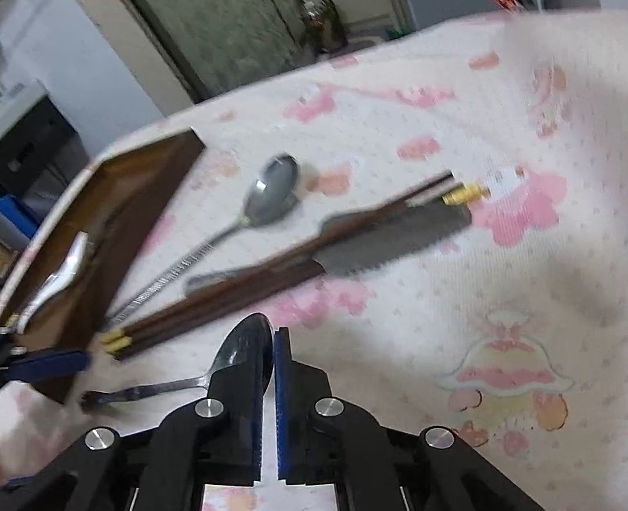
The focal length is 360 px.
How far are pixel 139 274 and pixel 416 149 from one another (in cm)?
22.2

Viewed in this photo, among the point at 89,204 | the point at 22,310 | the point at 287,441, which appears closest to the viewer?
the point at 287,441

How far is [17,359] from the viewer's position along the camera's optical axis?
153 mm

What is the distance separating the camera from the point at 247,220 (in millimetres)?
236

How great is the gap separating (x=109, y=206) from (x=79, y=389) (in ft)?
0.690

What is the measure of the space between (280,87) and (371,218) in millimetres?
252

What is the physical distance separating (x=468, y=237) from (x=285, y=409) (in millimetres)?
126

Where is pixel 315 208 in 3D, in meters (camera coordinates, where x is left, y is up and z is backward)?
(-0.001, 0.029, -0.221)

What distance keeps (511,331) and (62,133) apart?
1.290m

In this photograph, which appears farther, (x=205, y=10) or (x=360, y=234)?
(x=205, y=10)

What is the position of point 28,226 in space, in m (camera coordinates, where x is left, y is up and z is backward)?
(0.980, 0.094, -0.941)

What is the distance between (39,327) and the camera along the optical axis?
25.6 cm

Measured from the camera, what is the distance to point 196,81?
1030mm

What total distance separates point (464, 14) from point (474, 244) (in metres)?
0.819

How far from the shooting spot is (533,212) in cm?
15.4

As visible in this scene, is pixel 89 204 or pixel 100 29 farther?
pixel 100 29

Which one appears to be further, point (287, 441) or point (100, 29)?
point (100, 29)

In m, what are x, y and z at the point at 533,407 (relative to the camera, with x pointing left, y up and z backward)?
(-0.086, -0.057, -0.109)

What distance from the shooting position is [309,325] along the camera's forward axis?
17.1cm

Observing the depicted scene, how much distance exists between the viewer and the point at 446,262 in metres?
0.164

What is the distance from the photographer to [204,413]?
7.4 centimetres

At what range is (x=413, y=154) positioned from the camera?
21.7 cm

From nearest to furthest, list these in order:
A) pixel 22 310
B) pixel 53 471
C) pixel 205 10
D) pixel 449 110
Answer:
pixel 53 471
pixel 449 110
pixel 22 310
pixel 205 10
